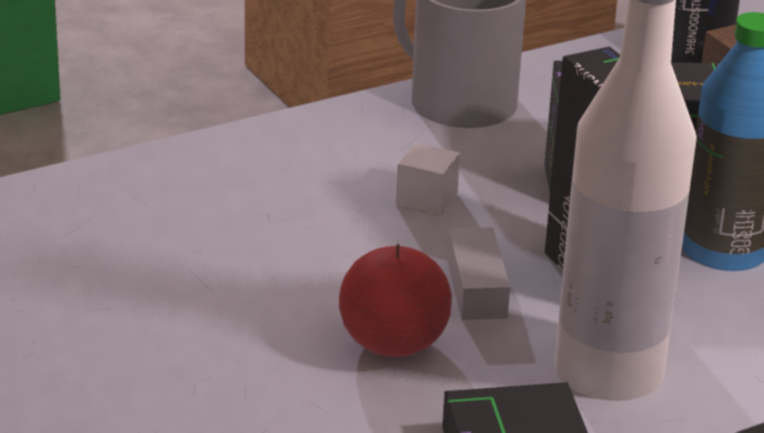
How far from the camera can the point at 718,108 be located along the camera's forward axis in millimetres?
1450

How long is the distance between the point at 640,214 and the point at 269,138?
17.58 inches

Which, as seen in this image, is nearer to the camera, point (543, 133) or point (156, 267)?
point (156, 267)

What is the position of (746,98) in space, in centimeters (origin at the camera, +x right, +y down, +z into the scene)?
(25.8, -8.3, 144.1)

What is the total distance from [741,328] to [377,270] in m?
0.273

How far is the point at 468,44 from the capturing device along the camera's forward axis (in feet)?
5.381

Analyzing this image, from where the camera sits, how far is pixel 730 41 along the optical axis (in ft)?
5.465

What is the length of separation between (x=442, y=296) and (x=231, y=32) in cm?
181.5

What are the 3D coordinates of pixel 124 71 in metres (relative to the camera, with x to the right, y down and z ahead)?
(-0.381, -0.214, 3.019)

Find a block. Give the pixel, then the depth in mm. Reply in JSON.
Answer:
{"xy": [477, 273], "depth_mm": 1448}

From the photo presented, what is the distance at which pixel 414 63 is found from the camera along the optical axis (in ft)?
5.541

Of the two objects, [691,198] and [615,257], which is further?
[691,198]

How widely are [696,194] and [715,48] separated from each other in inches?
8.64

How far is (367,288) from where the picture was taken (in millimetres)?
1367

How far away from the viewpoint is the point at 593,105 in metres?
1.294

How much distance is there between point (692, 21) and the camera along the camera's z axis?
5.716 feet

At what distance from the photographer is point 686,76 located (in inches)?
61.74
